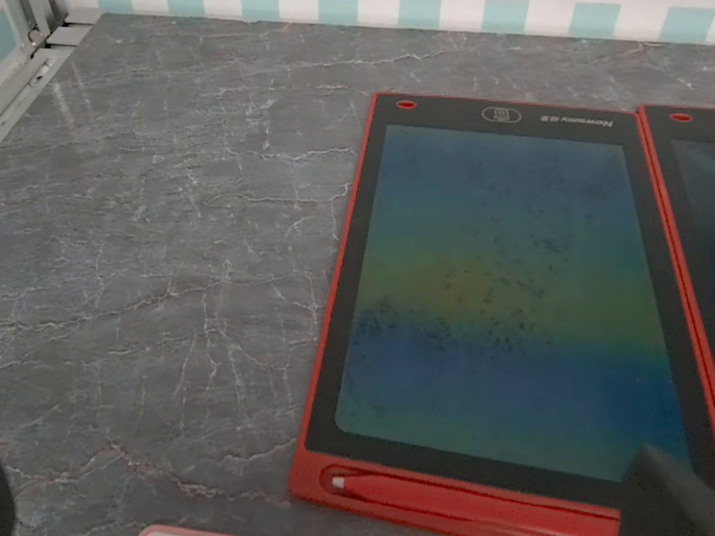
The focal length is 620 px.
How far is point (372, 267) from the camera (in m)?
0.302
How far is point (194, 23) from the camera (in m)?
0.504
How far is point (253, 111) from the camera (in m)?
0.423
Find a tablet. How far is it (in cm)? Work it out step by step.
Location: (504, 366)
Endpoints: (335, 279), (692, 357)
Size in the image = √((692 - 335)² + (357 - 279)²) = 365 px
Actual size ≈ 15.3 cm
Depth = focal length · actual size / size in the image = 620 · 15.3 / 365 = 26.0 cm
